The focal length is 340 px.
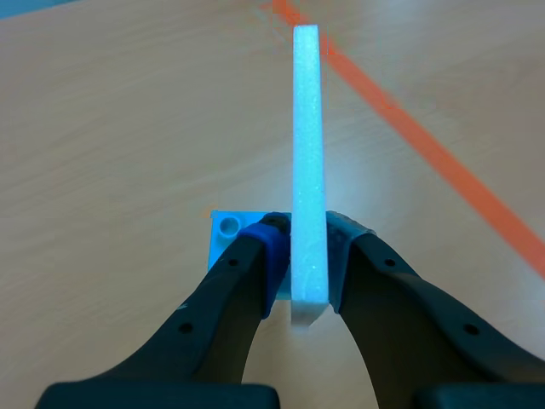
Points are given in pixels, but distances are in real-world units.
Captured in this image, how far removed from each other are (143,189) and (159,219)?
26 mm

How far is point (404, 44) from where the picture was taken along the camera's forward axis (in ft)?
0.978

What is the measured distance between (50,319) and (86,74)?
0.197 m

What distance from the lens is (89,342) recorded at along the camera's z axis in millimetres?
165

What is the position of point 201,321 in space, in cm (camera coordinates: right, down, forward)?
(-1.8, 2.7, 8.0)

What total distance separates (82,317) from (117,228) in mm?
52

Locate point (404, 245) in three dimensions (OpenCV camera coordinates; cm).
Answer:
(7.6, 2.1, 19.6)

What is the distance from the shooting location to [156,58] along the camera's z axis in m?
0.281

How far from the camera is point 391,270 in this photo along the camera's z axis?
0.100 m

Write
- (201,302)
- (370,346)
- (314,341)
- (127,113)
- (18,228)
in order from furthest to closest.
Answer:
(127,113)
(18,228)
(314,341)
(370,346)
(201,302)

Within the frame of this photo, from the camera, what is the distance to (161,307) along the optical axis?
0.175 meters

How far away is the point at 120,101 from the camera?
25.2 cm

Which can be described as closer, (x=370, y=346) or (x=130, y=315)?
(x=370, y=346)

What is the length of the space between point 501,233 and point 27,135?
32.2cm

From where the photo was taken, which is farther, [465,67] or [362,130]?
[465,67]

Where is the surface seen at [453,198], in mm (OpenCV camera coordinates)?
(115, -8, 214)

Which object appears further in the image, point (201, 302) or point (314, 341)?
point (314, 341)

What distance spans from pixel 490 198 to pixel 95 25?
14.03 inches

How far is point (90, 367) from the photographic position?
0.524 feet

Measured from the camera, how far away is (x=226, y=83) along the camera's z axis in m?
0.266

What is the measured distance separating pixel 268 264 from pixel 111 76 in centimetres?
23.5

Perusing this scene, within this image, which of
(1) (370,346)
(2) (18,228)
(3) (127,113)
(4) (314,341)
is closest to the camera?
(1) (370,346)

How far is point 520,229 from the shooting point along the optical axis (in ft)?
0.668
